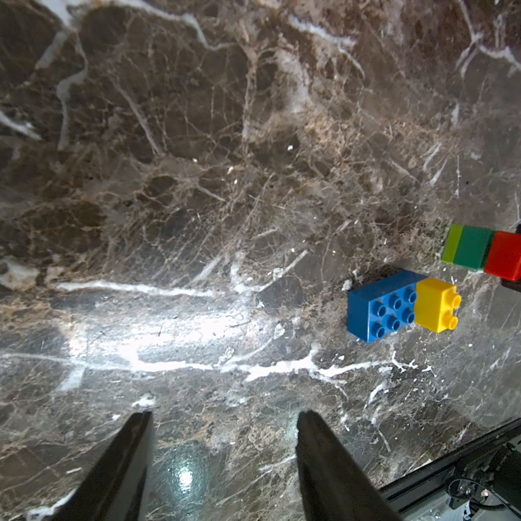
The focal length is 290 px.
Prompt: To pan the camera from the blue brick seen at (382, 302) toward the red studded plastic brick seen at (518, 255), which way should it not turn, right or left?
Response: Left.

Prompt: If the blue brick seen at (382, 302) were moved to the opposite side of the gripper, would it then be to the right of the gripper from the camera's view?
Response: No.

